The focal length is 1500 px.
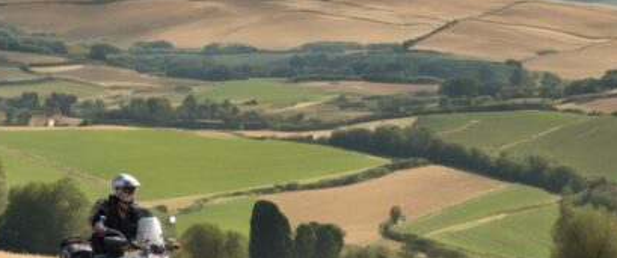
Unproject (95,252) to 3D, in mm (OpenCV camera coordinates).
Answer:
(-3341, 1945, 23794)

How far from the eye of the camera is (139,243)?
73.8ft

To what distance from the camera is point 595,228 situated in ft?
210

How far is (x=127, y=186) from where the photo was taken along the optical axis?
23578 millimetres

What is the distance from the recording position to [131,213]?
23798 millimetres

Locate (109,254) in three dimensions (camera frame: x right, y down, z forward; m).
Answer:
(-3.12, 1.96, 23.71)

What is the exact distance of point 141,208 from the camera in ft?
77.9

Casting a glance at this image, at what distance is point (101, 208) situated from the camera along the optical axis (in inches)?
933

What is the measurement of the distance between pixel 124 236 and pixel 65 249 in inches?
54.2

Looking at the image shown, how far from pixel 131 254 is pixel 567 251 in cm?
4310

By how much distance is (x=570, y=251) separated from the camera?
64.1 meters

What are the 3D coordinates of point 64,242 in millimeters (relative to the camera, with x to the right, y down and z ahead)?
(-3923, 1817, 24333)

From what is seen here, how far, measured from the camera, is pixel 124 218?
23772 millimetres

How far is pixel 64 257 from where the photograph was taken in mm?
24618

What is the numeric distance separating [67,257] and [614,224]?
44873 millimetres
